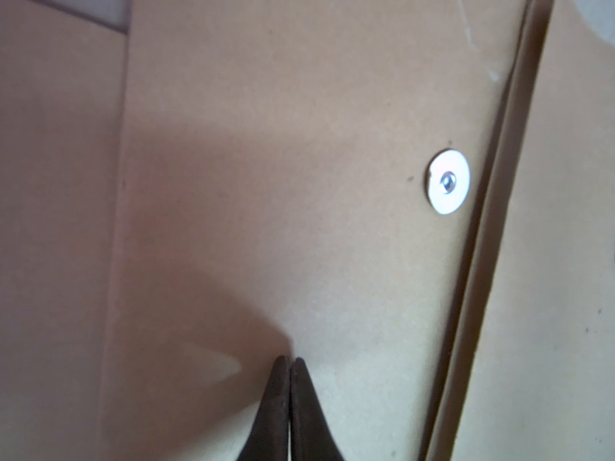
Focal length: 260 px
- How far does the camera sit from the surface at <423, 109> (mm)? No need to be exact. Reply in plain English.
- Looks like 104 mm.
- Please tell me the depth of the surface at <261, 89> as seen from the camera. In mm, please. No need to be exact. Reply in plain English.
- Maybe 80 mm.
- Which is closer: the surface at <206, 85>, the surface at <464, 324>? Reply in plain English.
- The surface at <206, 85> is closer.
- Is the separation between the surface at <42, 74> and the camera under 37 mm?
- Nope
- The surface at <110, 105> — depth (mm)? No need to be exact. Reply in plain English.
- Approximately 66 mm.
